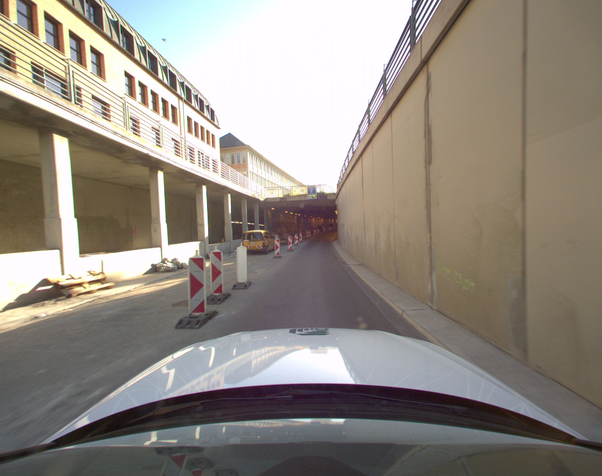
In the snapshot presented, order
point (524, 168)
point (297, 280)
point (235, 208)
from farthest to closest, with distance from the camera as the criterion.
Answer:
point (235, 208)
point (297, 280)
point (524, 168)

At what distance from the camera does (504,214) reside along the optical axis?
275 cm

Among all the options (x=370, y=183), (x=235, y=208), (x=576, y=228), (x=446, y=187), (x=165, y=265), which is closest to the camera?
(x=576, y=228)

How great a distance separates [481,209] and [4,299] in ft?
29.9

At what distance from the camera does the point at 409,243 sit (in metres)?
5.49

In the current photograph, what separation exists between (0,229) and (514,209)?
48.6 ft

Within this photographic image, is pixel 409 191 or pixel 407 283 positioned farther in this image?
pixel 407 283

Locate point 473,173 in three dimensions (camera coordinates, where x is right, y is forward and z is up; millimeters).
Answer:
(2326, 3224, 858)

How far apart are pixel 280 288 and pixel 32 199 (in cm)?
1125

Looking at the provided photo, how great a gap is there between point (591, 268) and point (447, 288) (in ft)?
7.27

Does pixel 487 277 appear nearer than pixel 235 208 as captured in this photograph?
Yes

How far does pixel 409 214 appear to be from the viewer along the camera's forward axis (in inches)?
213

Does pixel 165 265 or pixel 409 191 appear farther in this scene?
pixel 165 265

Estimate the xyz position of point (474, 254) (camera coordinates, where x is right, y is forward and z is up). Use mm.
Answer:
(2382, 3286, -219)

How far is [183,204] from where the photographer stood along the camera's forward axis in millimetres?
21246

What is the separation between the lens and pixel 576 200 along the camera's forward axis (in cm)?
198

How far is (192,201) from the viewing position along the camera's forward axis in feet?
74.2

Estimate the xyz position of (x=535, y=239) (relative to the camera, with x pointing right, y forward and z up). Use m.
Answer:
(2.34, 2.38, -0.01)

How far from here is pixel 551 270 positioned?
2.24 metres

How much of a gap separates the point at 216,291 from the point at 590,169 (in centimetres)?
595

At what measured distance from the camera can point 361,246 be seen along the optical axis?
1127cm

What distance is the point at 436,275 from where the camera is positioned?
4363 mm

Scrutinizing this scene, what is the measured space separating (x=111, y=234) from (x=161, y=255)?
5.66 meters
